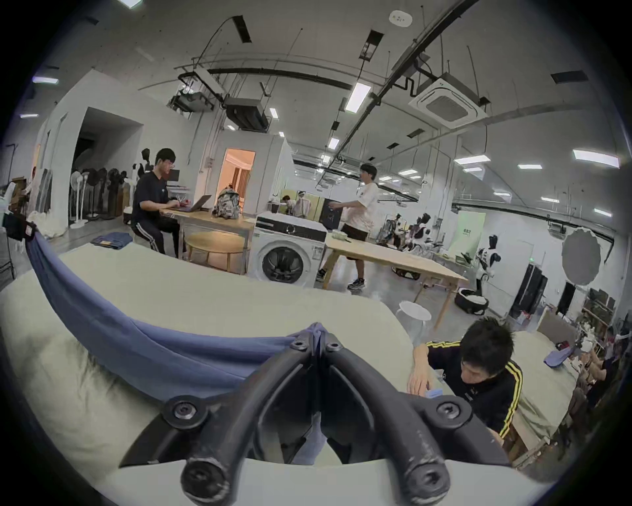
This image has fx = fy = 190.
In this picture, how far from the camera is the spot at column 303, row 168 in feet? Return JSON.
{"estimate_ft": 26.4}
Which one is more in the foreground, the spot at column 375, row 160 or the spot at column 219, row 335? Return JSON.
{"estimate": "spot at column 219, row 335"}
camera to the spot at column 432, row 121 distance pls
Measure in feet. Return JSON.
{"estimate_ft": 15.2}
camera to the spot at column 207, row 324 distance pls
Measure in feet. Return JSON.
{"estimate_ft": 1.8}
